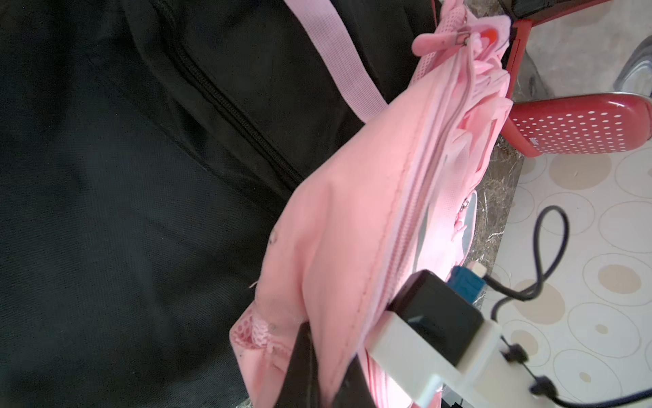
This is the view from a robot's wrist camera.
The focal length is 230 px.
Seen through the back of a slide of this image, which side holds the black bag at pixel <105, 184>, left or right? right
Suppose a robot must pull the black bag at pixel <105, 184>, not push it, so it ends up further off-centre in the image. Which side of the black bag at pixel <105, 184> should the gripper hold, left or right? left
